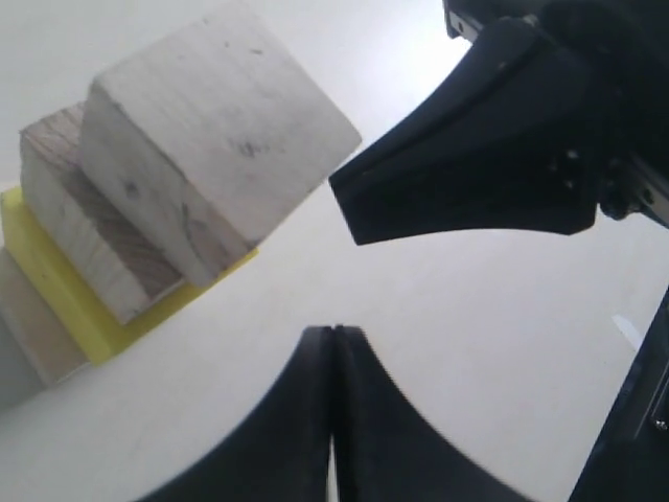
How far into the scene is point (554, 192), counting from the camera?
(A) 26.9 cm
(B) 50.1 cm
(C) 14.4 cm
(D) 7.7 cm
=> (C) 14.4 cm
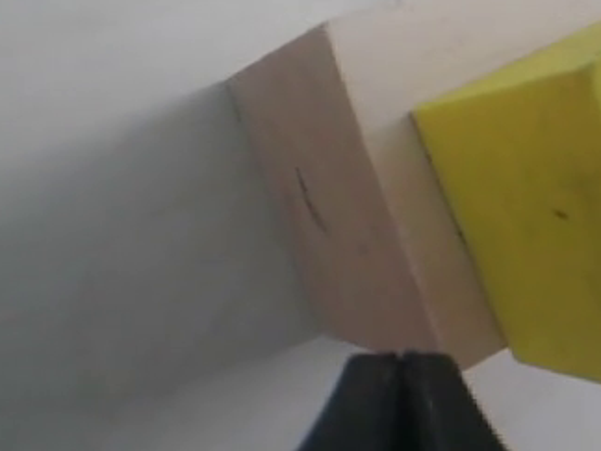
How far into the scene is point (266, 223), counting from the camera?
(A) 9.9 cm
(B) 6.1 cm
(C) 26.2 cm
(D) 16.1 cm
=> (C) 26.2 cm
